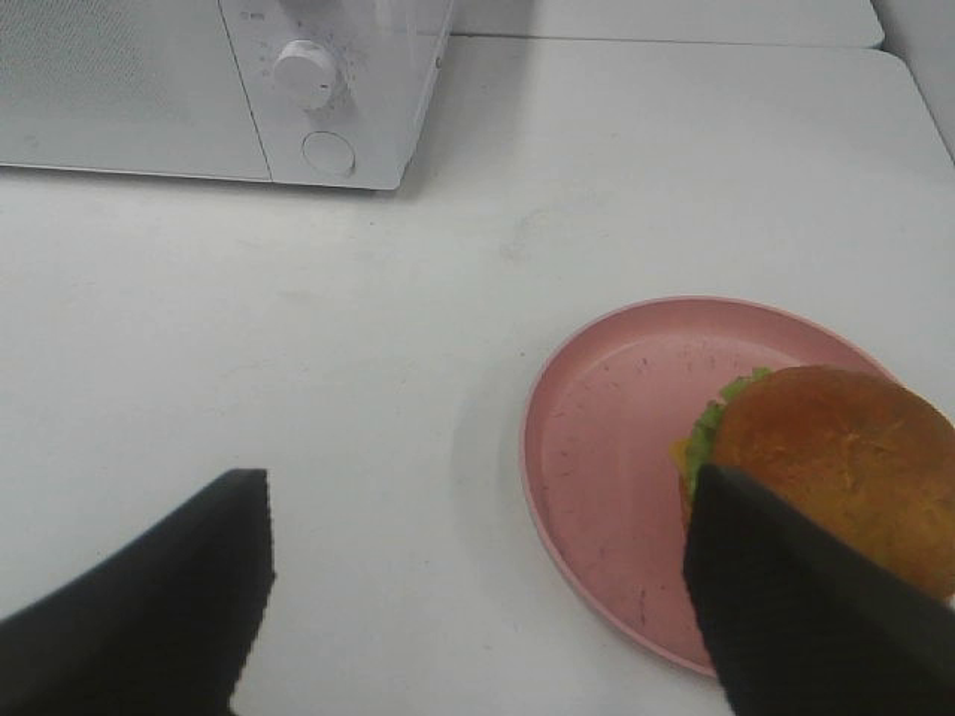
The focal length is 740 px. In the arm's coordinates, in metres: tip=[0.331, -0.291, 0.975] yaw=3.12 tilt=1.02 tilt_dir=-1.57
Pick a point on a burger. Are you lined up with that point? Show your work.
Burger: at (842, 464)
Where the gripper would land if it went straight down: below the image
Error right in the image ≈ 0.136 m
Error up in the image ≈ 0.081 m
Image right, in the arm's axes = (cos(yaw), sin(yaw)) = (cos(3.12), sin(3.12)) = (-1.000, 0.022)
Image up, in the arm's axes = (-sin(yaw), cos(yaw)) = (-0.022, -1.000)
Move = error right * image right + error up * image up = 0.136 * (-1.000, 0.022) + 0.081 * (-0.022, -1.000) = (-0.138, -0.078) m
Goal = tip + move = (0.331, -0.291) + (-0.138, -0.078) = (0.193, -0.369) m
Length of the move = sqrt((-0.138)^2 + (-0.078)^2) = 0.159 m
Lined up (within 0.02 m)? 0.159 >= 0.02, so no
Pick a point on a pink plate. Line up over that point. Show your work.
Pink plate: at (614, 431)
Where the gripper would land if it went straight down: below the image
Error right in the image ≈ 0.073 m
Error up in the image ≈ 0.153 m
Image right, in the arm's axes = (cos(yaw), sin(yaw)) = (cos(3.12), sin(3.12)) = (-1.000, 0.022)
Image up, in the arm's axes = (-sin(yaw), cos(yaw)) = (-0.022, -1.000)
Move = error right * image right + error up * image up = 0.073 * (-1.000, 0.022) + 0.153 * (-0.022, -1.000) = (-0.076, -0.151) m
Goal = tip + move = (0.331, -0.291) + (-0.076, -0.151) = (0.255, -0.442) m
Length of the move = sqrt((-0.076)^2 + (-0.151)^2) = 0.169 m
Already lined up (within 0.02 m)? 0.169 >= 0.02, so no
